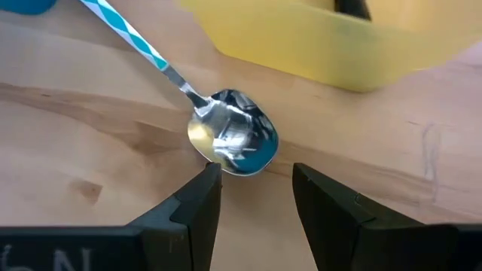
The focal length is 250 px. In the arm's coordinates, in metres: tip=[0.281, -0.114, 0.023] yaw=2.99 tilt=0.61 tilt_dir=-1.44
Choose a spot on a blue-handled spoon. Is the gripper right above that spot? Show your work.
Blue-handled spoon: at (225, 139)
Where the gripper would land: (269, 177)
Error right in the image ≈ -0.021 m
Error up in the image ≈ 0.020 m
Image right, in the arm's axes = (cos(yaw), sin(yaw)) = (cos(2.99), sin(2.99)) = (-0.989, 0.151)
Image up, in the arm's axes = (-sin(yaw), cos(yaw)) = (-0.151, -0.989)
Move = error right * image right + error up * image up = -0.021 * (-0.989, 0.151) + 0.020 * (-0.151, -0.989) = (0.018, -0.023) m
New position = tip + move = (0.281, -0.114) + (0.018, -0.023) = (0.299, -0.137) m
Length of the move = sqrt(0.018^2 + (-0.023)^2) = 0.029 m
Lined up (within 0.02 m)? 0.029 >= 0.02, so no
